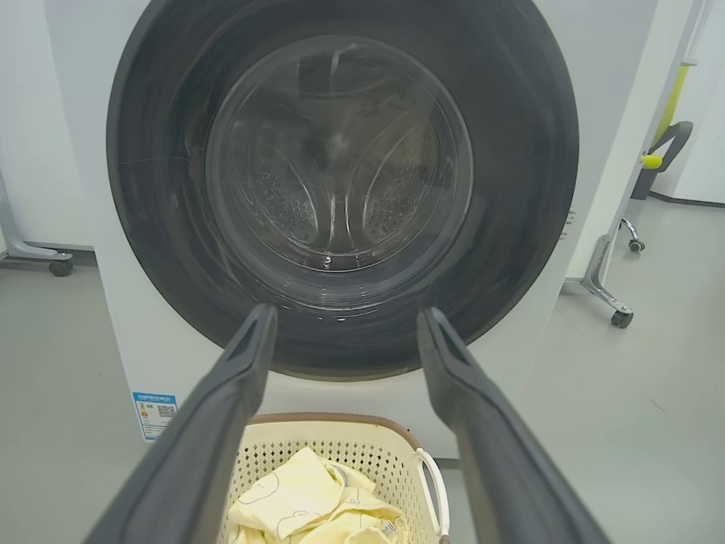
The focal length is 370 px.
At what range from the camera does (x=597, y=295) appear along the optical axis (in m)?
1.169

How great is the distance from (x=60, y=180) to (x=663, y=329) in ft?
5.808

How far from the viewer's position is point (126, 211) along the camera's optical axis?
374mm

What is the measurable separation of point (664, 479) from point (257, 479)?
688 millimetres

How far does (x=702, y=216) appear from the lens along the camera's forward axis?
2.394 metres

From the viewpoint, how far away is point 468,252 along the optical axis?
16.56 inches

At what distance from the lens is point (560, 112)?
335 millimetres

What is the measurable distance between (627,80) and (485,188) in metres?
0.170

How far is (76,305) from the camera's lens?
3.014 ft

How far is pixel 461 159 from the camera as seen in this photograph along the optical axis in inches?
15.76

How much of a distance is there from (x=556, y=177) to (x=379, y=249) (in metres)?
0.213

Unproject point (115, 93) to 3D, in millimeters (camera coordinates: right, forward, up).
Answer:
(-228, 322, 165)

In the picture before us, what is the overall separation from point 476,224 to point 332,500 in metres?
0.387

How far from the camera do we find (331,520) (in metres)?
0.458

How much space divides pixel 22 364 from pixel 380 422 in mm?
751

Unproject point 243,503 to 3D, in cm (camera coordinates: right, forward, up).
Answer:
(-14.6, 45.0, -28.5)

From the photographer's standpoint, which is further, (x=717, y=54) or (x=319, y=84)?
(x=717, y=54)

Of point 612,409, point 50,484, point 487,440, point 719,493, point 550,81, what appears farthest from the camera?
point 612,409

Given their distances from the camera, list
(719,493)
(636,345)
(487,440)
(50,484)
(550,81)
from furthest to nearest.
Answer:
1. (636,345)
2. (719,493)
3. (50,484)
4. (550,81)
5. (487,440)

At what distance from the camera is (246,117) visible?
14.96 inches

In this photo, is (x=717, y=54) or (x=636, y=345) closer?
(x=636, y=345)

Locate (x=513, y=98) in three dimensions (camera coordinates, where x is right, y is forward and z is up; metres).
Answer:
(0.139, 0.340, 0.159)

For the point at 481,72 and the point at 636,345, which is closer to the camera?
the point at 481,72
